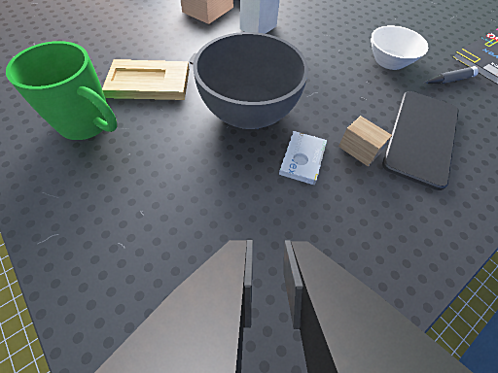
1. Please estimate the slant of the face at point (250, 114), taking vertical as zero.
Roughly 6 degrees.
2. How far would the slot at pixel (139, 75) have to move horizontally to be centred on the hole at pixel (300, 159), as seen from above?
Roughly 247 mm.
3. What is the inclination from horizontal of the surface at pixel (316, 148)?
Roughly 0 degrees.
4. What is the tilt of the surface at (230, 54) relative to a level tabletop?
Roughly 77 degrees.
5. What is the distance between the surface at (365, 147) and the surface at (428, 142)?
Roughly 94 mm.
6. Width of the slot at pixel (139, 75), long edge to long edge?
Roughly 27 mm.
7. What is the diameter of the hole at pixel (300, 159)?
Roughly 17 mm.
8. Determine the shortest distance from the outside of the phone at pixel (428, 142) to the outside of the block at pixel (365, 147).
Roughly 5 mm.
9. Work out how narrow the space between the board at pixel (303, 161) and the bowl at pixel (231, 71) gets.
Roughly 21 mm.
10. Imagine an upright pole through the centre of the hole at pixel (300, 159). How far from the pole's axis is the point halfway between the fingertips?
Roughly 174 mm.
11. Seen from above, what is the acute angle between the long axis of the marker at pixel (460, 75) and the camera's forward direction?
Roughly 68 degrees.
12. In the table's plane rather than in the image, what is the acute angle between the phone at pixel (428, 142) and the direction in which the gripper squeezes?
Roughly 65 degrees.
